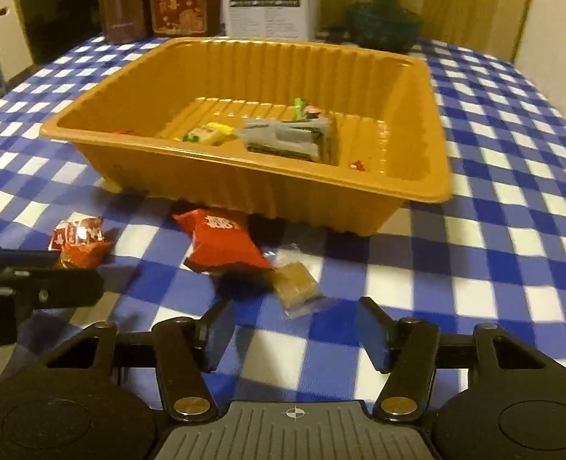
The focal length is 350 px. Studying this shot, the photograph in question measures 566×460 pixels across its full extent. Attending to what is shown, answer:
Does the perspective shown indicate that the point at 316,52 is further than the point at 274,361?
Yes

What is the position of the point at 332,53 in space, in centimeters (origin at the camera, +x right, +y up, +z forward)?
(4.6, 16.6, 30.0)

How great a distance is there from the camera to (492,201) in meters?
0.247

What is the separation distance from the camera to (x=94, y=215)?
23.6 centimetres

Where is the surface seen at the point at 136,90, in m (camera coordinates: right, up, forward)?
(-0.136, 0.127, 0.286)

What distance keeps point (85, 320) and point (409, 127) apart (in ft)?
0.820

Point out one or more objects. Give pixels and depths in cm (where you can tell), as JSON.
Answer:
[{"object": "clear-wrapped brown sweet", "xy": [296, 283]}, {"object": "red pouch", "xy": [221, 243], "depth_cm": 18.0}]

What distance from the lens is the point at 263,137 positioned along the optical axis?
0.565ft

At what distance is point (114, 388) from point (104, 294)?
149mm

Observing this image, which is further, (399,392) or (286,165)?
(286,165)

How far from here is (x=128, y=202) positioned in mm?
246

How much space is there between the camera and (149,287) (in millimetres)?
193

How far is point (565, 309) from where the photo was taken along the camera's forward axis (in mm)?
174

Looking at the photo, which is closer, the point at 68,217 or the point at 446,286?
the point at 446,286

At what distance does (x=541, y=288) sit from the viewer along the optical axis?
0.615ft

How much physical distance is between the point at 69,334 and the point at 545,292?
29.8 cm

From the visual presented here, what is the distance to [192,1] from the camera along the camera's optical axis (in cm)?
47.8

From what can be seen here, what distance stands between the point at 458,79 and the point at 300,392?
467mm
